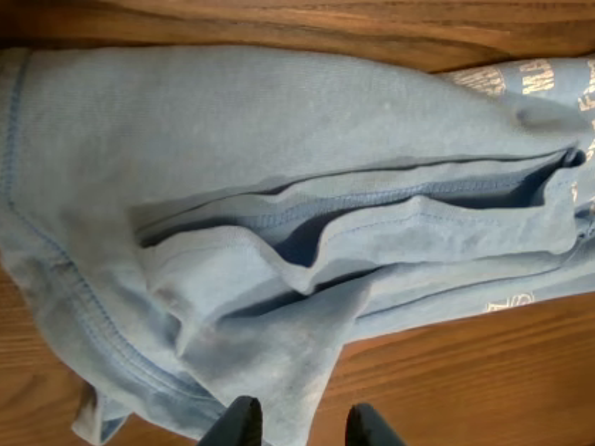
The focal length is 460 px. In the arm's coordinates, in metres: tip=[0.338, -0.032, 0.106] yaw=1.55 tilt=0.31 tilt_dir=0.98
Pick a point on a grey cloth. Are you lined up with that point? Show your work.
Grey cloth: at (250, 206)
Spot straight below the gripper: (237, 202)
Offset right in the picture ~ 0.005 m
Offset up in the picture ~ -0.002 m
Picture right, in the arm's axes = (cos(yaw), sin(yaw)) = (cos(1.55), sin(1.55)) = (0.021, 1.000)
Picture up, in the arm's axes = (-sin(yaw), cos(yaw)) = (-1.000, 0.021)
Move = offset right * picture right + offset up * picture up = 0.005 * (0.021, 1.000) + (-0.002) * (-1.000, 0.021) = (0.002, 0.005) m
Target = tip + move = (0.338, -0.032) + (0.002, 0.005) = (0.340, -0.027) m
Length of the move = sqrt(0.002**2 + 0.005**2) = 0.005 m
Lined up (within 0.02 m)? 0.005 < 0.02, so yes
